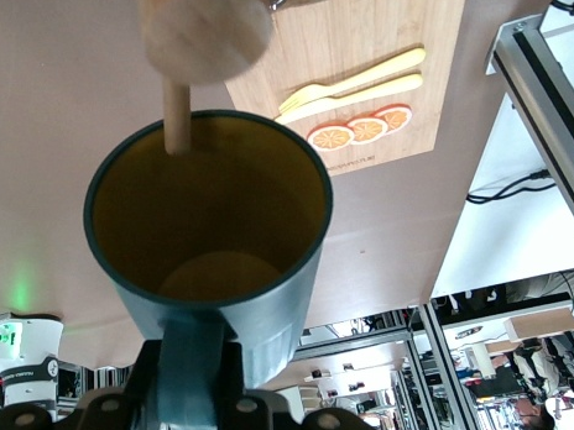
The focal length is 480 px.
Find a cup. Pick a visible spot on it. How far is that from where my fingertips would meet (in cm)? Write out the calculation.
Where the fingertips would meet: at (190, 386), depth ≈ 16.4 cm
Cup: at (207, 236), depth ≈ 23.3 cm
Ahead = object depth - fingertip depth = 23.3 - 16.4 = 6.9 cm
Right of the fingertips ≈ 0.4 cm
Down from the fingertips ≈ -4.7 cm
Total distance = √(ahead² + right² + down²) = √(6.9² + 0.4² + (-4.7)²) = 8.4 cm
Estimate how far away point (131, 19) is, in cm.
43.0
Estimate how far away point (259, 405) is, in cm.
11.7
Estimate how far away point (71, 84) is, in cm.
48.9
